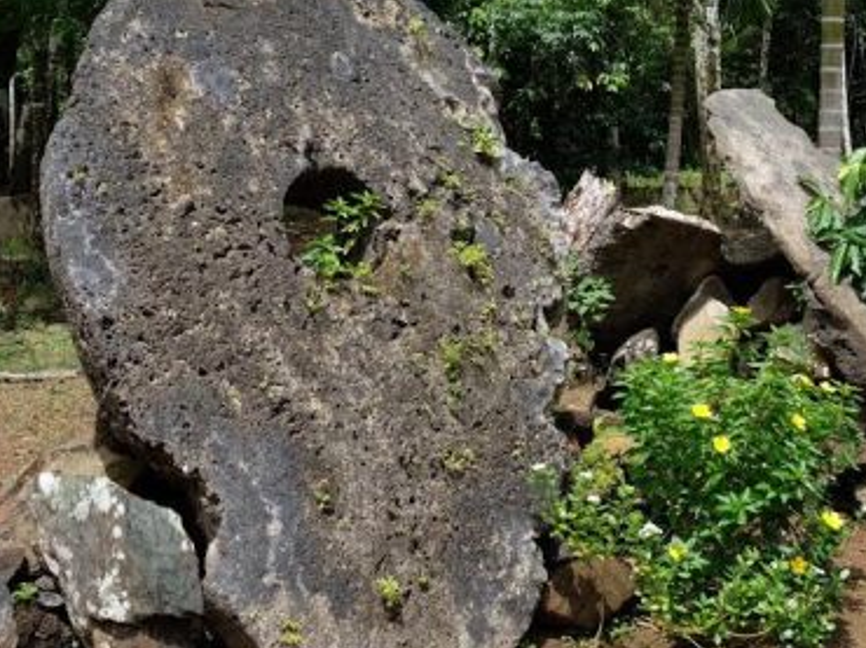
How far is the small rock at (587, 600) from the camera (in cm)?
490.2
